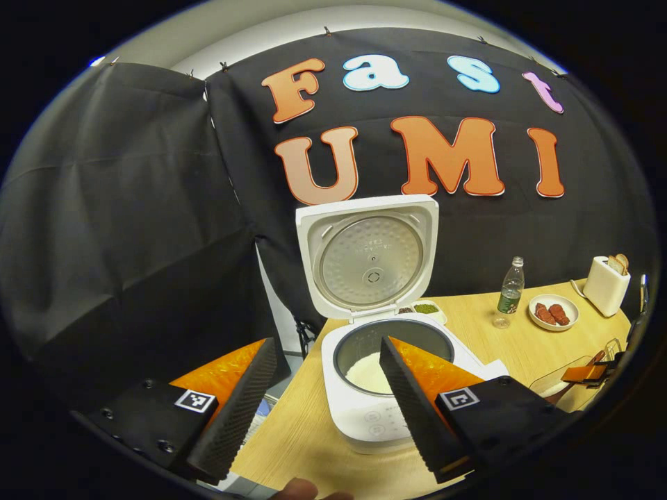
[request] Based on this photo, what's the distance between pixel <148, 289> and pixel <489, 221>, in m?
[reply] 1.040
[request] Depth ordering question: pixel <322, 248> in front of pixel <148, 289> relative to the camera? Reply YES or NO.
[reply] YES
[request] Along the viewing direction, how far away is pixel <489, 221>, in m?
[reply] 0.593
[request] What's the straight distance from pixel <247, 357> over to pixel <322, 248>, in m?
[reply] 0.255
[request] Of pixel <492, 257> and pixel <275, 169>, which has the smaller depth?
[reply] pixel <492, 257>
[request] How far is pixel <247, 357> from me, looking through this camera, in m?
[reply] 0.109
